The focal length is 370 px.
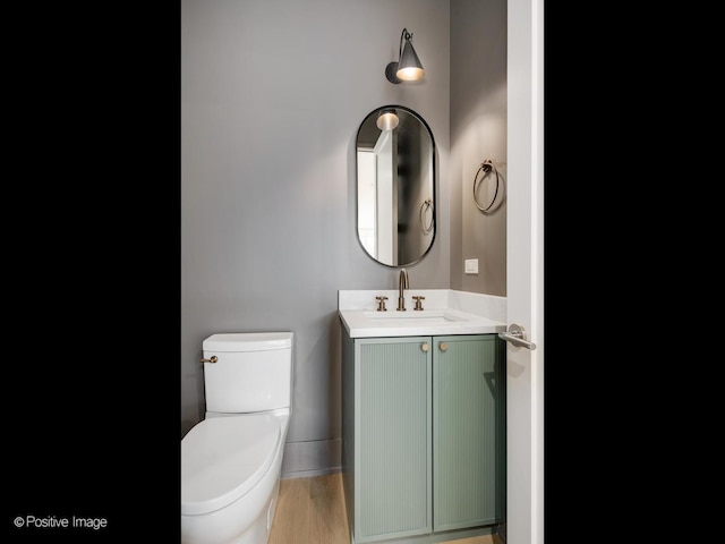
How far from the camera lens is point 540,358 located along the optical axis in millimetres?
959

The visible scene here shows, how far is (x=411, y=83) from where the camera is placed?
6.01 feet

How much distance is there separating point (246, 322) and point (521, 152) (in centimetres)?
131

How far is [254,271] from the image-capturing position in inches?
67.4

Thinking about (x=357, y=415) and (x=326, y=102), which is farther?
(x=326, y=102)

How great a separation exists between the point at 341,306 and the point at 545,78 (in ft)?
3.92

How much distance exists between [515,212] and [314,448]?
1382 millimetres

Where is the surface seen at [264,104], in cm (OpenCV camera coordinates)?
(-46, -78, 172)

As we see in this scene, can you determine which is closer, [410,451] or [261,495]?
[261,495]

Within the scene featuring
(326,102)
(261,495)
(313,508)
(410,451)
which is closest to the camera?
(261,495)

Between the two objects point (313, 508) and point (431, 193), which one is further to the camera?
point (431, 193)

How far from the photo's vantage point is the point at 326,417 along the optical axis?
176 centimetres

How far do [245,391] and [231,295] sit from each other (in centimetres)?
44

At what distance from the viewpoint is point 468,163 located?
65.7 inches

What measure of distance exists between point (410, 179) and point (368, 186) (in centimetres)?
22

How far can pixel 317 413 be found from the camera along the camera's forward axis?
175 cm

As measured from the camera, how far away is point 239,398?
1497 millimetres

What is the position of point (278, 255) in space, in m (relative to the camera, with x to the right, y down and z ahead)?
(-0.39, -0.08, 1.73)

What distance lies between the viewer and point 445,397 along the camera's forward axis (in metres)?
1.26

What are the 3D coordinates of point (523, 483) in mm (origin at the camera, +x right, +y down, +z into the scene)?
(444, 581, 1016)

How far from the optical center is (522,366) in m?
1.03

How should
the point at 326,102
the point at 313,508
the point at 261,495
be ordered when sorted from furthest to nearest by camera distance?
1. the point at 326,102
2. the point at 313,508
3. the point at 261,495

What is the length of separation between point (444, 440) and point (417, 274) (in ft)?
2.64
